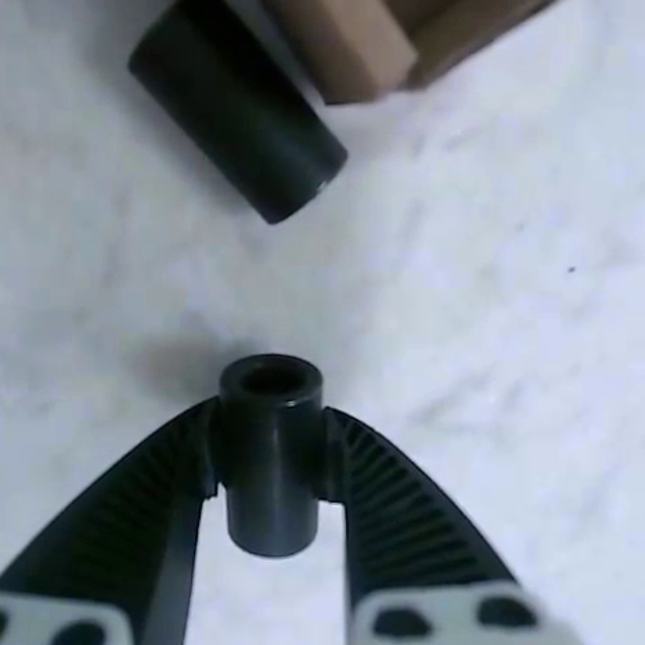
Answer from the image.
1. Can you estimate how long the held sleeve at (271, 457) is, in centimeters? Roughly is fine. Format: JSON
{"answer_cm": 4}
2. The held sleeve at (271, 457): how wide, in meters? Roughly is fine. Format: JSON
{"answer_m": 0.02}
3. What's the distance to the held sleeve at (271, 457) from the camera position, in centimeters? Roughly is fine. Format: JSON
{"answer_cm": 11}
